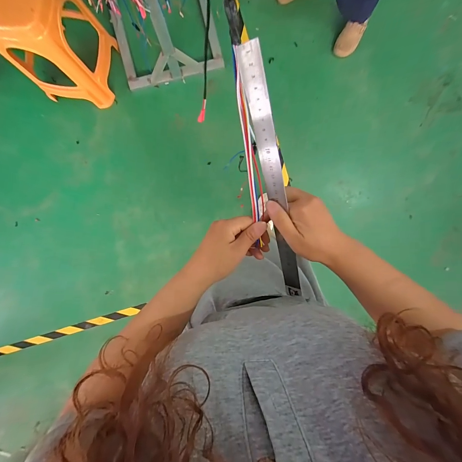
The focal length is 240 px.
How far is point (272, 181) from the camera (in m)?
0.298
